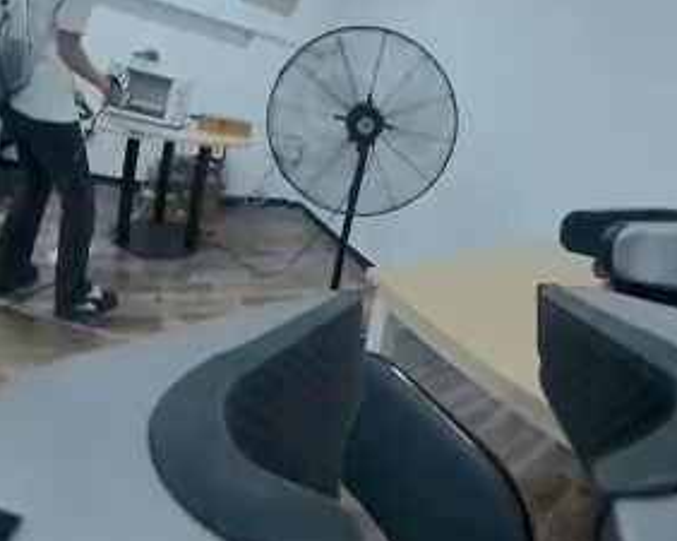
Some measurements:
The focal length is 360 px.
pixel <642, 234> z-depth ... 0.13 meters
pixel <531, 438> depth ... 1.45 meters
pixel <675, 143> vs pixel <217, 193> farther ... pixel <217, 193>
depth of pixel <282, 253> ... 2.76 meters
